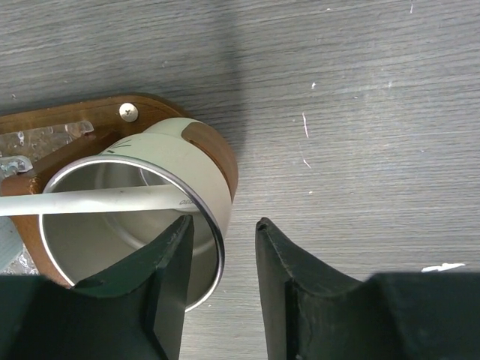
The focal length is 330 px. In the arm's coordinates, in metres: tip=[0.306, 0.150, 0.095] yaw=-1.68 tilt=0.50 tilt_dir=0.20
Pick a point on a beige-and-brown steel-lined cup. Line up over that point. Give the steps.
Beige-and-brown steel-lined cup: pixel (180, 155)
Spot straight below the gripper: (222, 221)
Gap right in the image ≈ -0.020 m
Gap up in the image ≈ 0.030 m
Image right, in the arm's axes = (cos(yaw), sin(yaw)) = (cos(-1.68), sin(-1.68)) = (-0.109, -0.994)
Image up, in the arm's axes = (-sin(yaw), cos(yaw)) = (0.994, -0.109)
Move = gap right × image right + gap up × image up = -0.020 × (-0.109, -0.994) + 0.030 × (0.994, -0.109) = (0.032, 0.017) m
New position = tip + move = (0.306, 0.150) + (0.032, 0.017) = (0.338, 0.167) m
Distance to move = √(0.032² + 0.017²) = 0.036 m
Already lined up (within 0.02 m)? 0.036 ≥ 0.02, so no
